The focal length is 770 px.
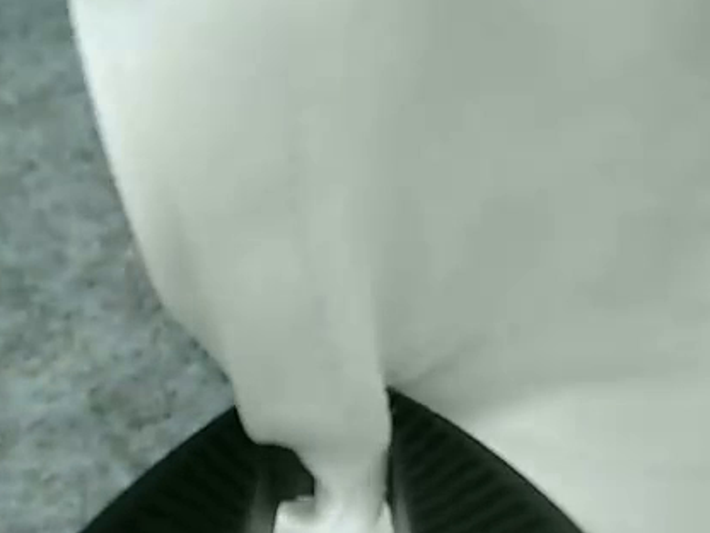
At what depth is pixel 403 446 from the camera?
0.114 meters

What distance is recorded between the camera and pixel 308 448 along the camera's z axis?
12.2cm

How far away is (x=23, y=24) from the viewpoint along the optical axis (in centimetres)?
8.2

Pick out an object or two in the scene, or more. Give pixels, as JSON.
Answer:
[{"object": "white shirt", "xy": [541, 166]}]

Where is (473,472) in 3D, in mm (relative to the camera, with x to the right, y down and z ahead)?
(16, 28, 105)

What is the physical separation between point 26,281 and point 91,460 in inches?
1.26

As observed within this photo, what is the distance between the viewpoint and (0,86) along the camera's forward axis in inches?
3.38

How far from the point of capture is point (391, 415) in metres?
0.122

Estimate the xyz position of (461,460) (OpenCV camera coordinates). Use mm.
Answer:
(15, 27, 107)

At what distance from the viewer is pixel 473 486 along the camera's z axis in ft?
0.336

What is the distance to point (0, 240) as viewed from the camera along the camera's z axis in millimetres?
96

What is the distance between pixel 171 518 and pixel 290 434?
1.11 inches

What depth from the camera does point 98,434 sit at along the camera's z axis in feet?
0.372
